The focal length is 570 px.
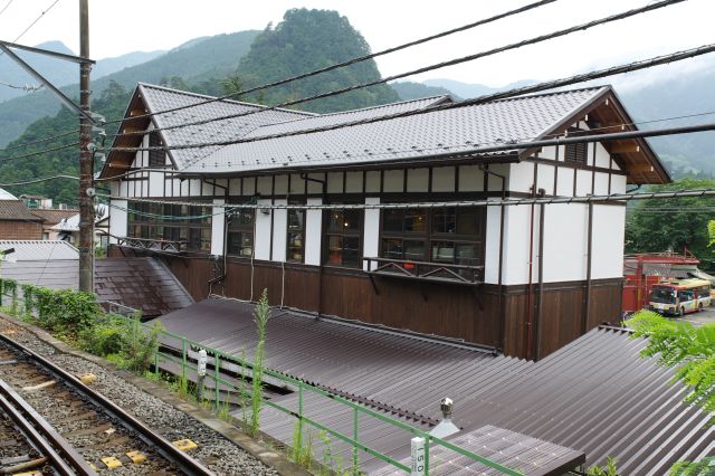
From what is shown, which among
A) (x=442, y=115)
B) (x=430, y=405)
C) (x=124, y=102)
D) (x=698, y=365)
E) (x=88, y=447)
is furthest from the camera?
(x=124, y=102)

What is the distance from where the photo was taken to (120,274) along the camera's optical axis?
835 inches

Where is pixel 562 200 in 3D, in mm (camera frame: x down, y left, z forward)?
(-417, -2284, 6320)

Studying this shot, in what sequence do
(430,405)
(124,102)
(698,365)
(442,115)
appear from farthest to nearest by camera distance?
(124,102), (442,115), (430,405), (698,365)

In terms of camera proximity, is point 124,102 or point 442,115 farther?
point 124,102

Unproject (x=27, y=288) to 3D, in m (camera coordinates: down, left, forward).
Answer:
(1.48, 9.60, 16.50)

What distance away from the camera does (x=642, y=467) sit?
289 inches

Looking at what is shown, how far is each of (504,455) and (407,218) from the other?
684cm

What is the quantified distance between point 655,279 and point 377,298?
24628 mm

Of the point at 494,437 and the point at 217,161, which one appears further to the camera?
the point at 217,161

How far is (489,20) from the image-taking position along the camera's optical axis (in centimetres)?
589

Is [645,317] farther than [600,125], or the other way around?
[600,125]

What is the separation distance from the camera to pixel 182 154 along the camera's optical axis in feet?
69.2

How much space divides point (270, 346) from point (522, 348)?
5928 mm

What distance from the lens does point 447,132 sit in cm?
1427

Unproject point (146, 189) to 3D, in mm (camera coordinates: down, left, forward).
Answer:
(-2014, 8728, 23516)

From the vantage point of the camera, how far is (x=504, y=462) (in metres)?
6.98

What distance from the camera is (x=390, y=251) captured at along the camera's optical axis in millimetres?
13633

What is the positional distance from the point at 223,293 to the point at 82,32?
29.2 ft

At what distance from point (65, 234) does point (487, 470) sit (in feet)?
178

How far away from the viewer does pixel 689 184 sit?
159 feet

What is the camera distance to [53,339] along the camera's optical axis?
1380cm

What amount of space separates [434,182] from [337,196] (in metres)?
3.14
